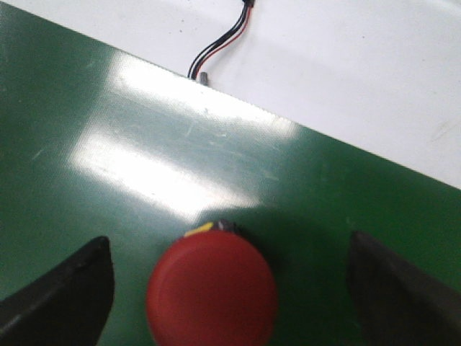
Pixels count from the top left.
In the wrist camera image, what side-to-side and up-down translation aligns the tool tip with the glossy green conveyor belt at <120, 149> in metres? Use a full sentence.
The horizontal and vertical correction to target the glossy green conveyor belt at <120, 149> is 0.060 m to the left and 0.013 m up.

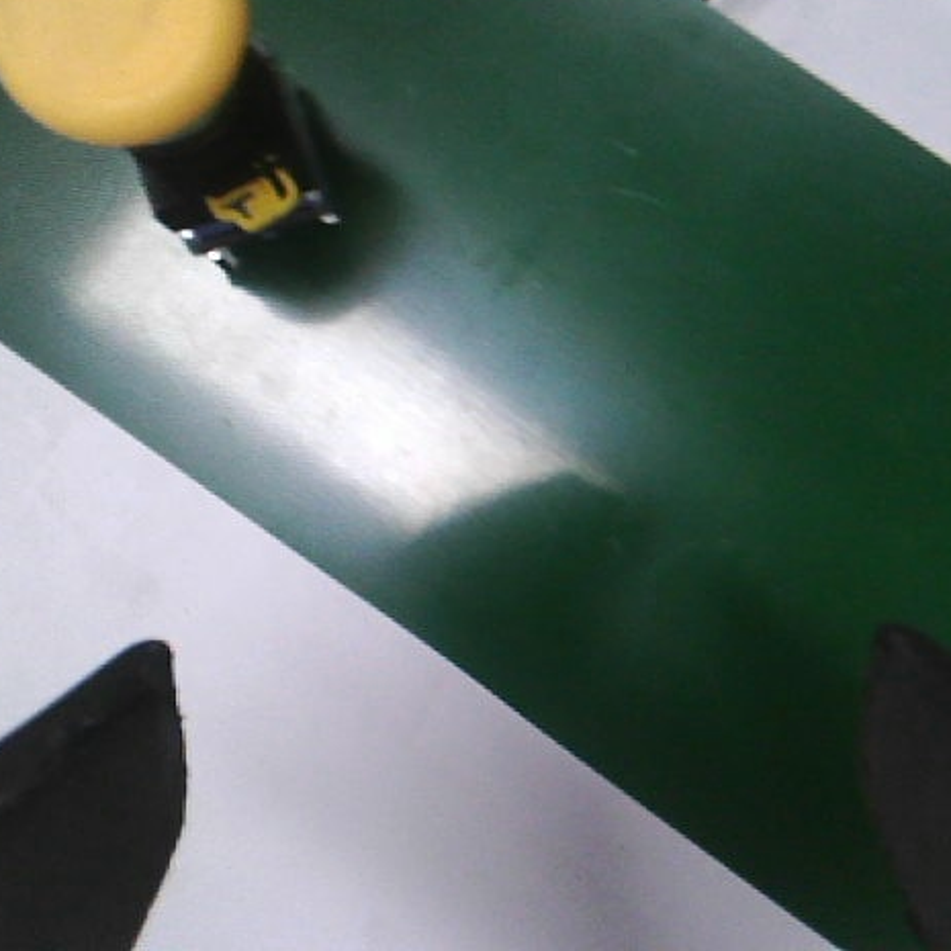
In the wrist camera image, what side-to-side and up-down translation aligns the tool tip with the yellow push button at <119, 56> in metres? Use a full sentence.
The horizontal and vertical correction to target the yellow push button at <119, 56> is 0.054 m to the left and 0.071 m up.

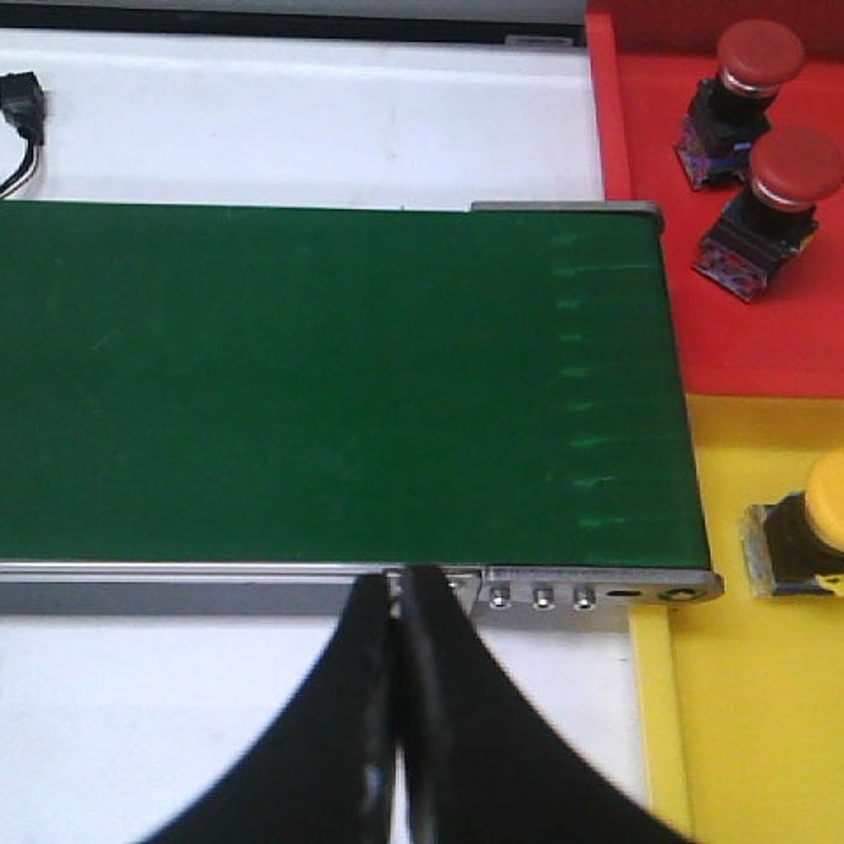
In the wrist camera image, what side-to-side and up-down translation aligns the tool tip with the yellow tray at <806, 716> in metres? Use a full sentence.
The horizontal and vertical correction to target the yellow tray at <806, 716> is 0.150 m to the right and 0.155 m down.

